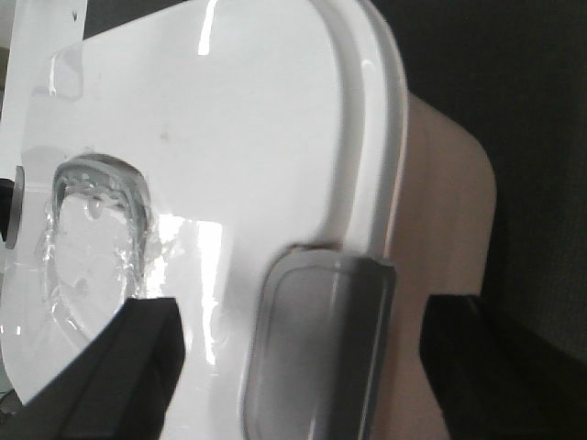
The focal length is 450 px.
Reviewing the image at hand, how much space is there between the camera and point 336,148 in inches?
4.44

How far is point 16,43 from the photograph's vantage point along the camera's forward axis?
103.6 cm

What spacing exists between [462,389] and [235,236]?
0.075m

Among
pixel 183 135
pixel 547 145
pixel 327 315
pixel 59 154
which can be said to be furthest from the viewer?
pixel 59 154

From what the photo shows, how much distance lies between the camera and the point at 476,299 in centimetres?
10.3

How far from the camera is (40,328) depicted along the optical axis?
22.2 cm

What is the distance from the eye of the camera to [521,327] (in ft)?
0.305

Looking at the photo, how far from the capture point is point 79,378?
0.253 ft

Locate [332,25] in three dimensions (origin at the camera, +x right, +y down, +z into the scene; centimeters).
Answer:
(1.0, -4.7, 11.9)

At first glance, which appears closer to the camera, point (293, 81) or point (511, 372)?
point (511, 372)

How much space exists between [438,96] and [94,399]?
241 mm

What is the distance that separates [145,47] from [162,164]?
53 millimetres

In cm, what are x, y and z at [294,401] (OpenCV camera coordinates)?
(0.0, 4.9, 11.3)

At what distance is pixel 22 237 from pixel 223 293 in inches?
8.91

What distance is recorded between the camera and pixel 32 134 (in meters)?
0.302

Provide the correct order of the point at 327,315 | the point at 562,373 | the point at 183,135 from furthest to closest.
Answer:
the point at 183,135, the point at 327,315, the point at 562,373

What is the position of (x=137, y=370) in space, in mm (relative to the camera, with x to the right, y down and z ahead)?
(-27, 29, 79)

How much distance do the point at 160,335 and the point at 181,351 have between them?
0.018 m

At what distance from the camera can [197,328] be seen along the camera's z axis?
14.6 cm

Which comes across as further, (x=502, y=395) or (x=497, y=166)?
(x=497, y=166)

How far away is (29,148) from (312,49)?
258 mm

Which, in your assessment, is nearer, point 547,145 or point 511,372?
point 511,372

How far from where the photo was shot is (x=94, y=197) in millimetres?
220
